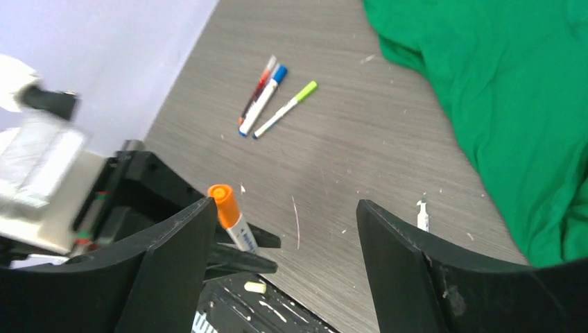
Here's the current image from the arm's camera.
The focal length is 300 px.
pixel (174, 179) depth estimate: 19.8 centimetres
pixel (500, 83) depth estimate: 34.9 centimetres
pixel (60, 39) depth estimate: 54.6 centimetres
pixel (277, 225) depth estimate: 45.9 centimetres
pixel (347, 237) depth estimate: 40.6 centimetres
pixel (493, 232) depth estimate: 33.2 centimetres
